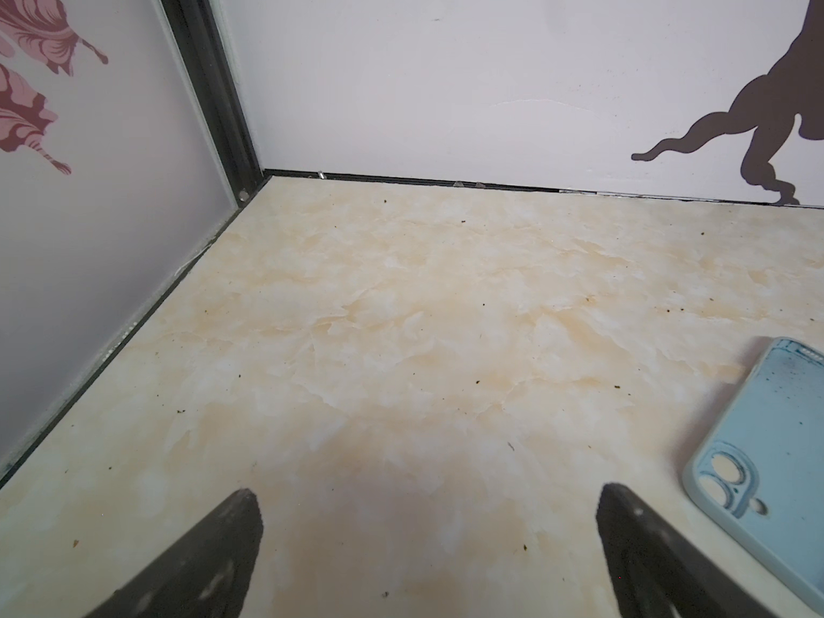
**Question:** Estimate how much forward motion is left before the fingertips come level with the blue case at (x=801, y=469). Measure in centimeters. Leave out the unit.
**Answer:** 6.8

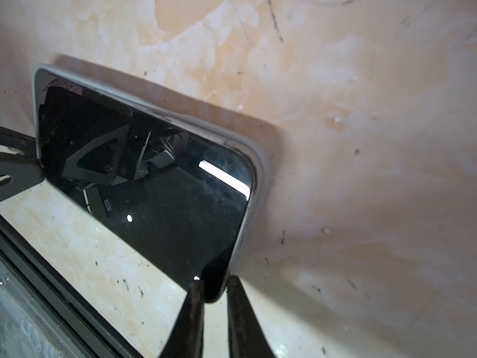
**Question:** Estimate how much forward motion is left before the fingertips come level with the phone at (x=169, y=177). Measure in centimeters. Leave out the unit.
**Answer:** 2.4

